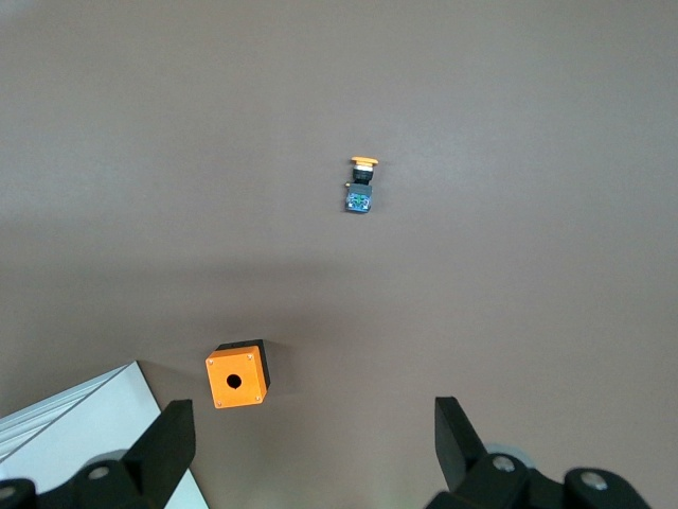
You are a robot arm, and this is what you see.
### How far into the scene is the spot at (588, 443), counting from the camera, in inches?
26 in.

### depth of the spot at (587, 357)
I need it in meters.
0.63 m.

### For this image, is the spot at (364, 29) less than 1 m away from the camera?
Yes.

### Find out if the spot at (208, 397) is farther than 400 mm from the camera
Yes.

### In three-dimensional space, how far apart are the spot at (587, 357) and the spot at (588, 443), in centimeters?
14 cm.

